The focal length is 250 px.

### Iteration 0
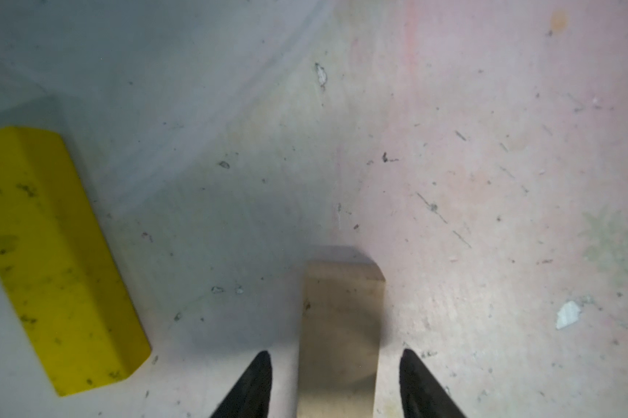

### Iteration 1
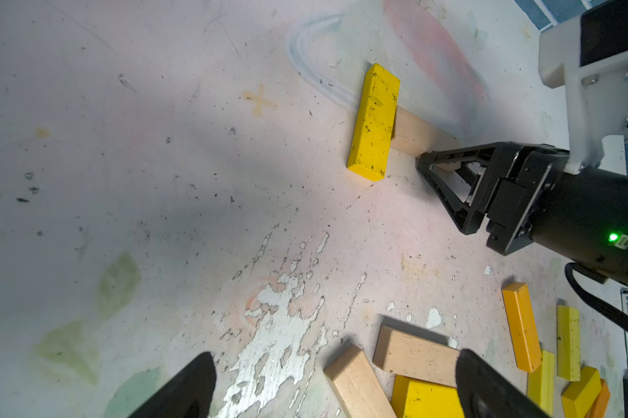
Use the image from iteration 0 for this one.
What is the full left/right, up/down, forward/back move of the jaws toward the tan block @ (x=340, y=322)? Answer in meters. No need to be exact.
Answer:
Right by 0.00 m, then up by 0.02 m, then back by 0.00 m
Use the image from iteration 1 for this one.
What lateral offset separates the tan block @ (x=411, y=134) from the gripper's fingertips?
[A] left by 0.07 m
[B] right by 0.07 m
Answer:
B
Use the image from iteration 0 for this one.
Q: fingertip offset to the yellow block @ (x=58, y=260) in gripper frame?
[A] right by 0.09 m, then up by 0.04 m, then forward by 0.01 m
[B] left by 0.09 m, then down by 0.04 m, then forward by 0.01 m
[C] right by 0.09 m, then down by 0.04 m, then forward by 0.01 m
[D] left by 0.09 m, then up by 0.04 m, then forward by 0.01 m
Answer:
D
